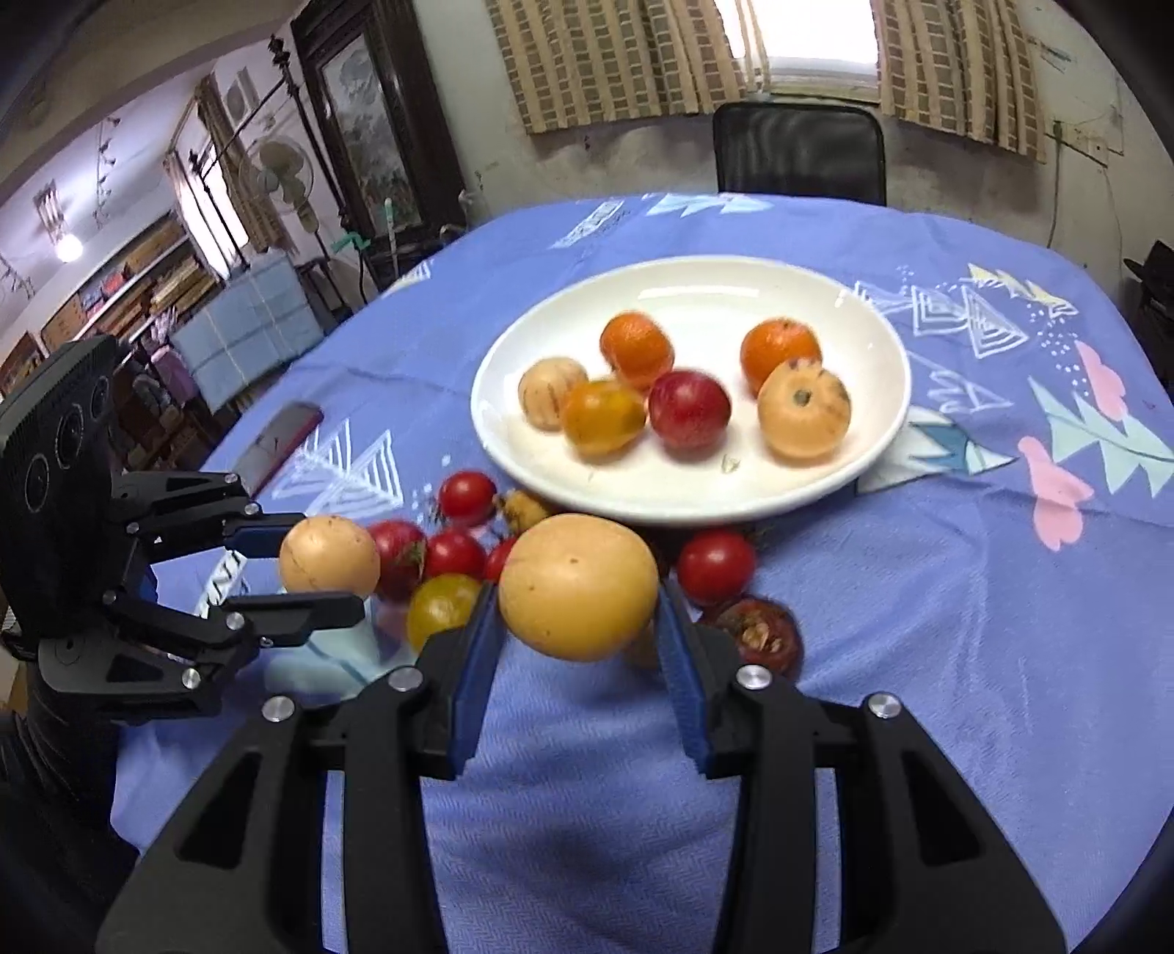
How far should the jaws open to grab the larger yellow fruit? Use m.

0.040

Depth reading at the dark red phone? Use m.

0.353

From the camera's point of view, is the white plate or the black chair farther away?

black chair

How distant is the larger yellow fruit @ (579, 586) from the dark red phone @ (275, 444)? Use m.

0.387

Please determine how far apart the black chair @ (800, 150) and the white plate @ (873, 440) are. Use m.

1.031

